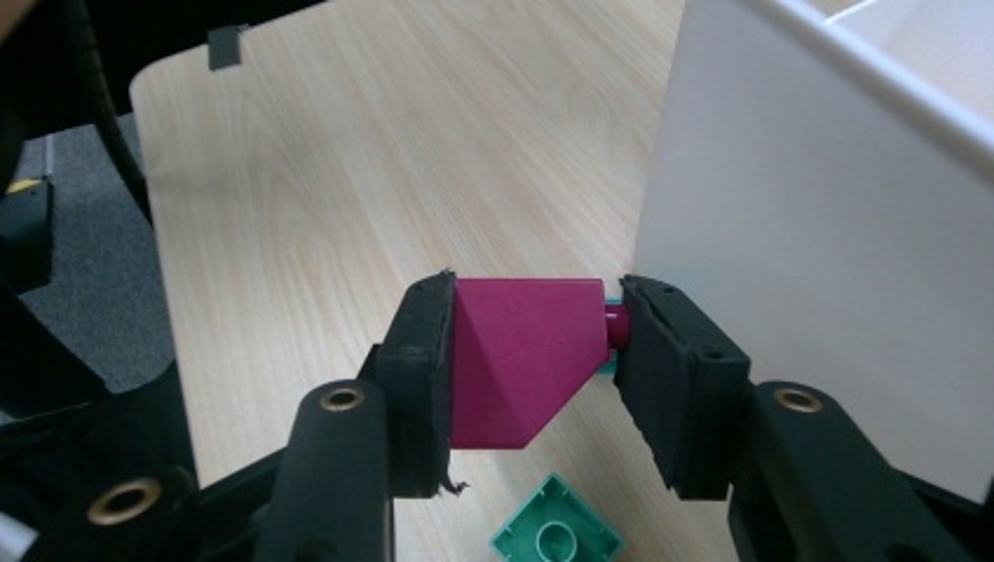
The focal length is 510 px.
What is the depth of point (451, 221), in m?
0.26
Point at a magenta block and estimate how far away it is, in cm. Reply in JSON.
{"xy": [528, 329], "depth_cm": 9.4}
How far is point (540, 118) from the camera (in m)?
0.29
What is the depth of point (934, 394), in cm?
10.1
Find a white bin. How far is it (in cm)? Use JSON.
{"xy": [817, 225], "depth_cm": 10.8}
